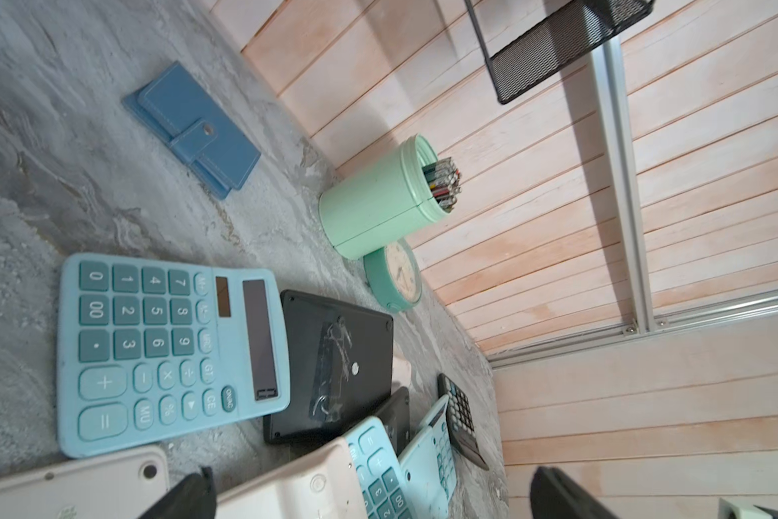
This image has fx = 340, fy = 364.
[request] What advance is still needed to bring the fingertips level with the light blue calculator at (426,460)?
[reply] Roughly 8.2 inches ahead of the tips.
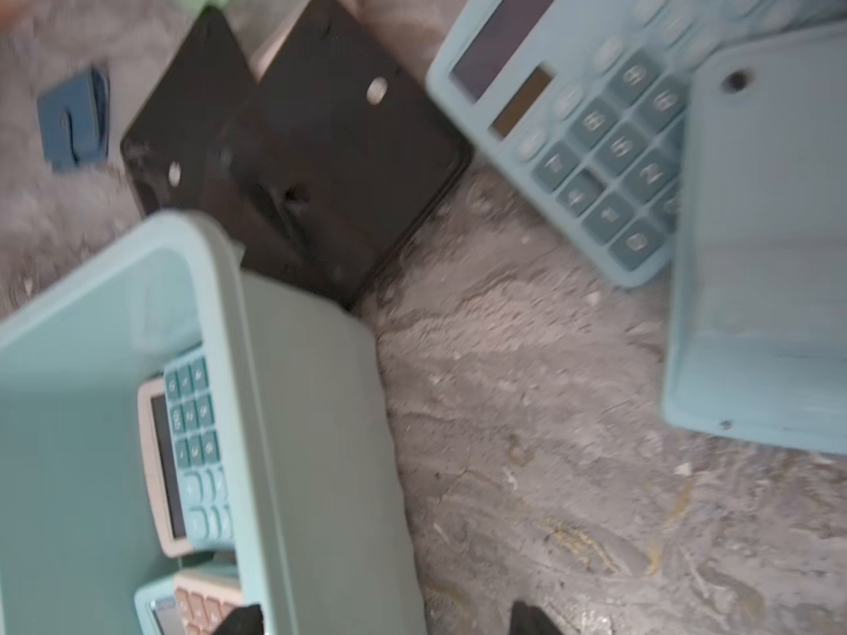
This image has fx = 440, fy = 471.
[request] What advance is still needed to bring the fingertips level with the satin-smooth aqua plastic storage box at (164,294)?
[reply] Roughly 5.8 inches ahead of the tips.
